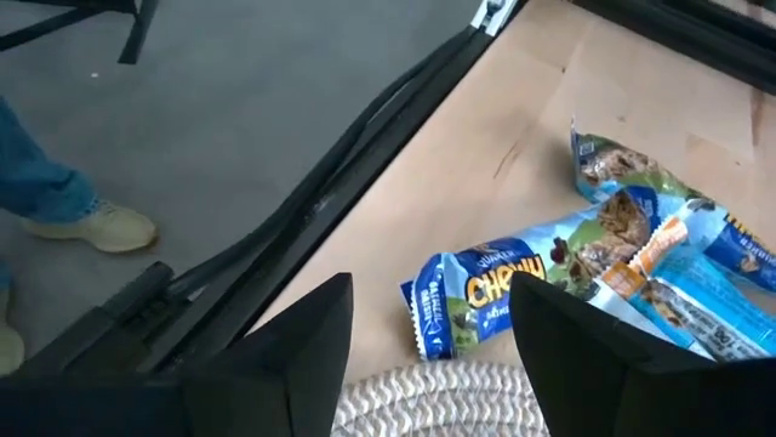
Before grasping, in my camera's picture, do I need to go up or down to point straight at the round woven coaster at column 445, row 398?
=> down
What move do the gripper fingers need, in their own frame, to reach the blue Quaker Chewy granola bar at column 612, row 168, in cm? A rough figure will do.
=> right by 9 cm / up by 1 cm / forward by 8 cm
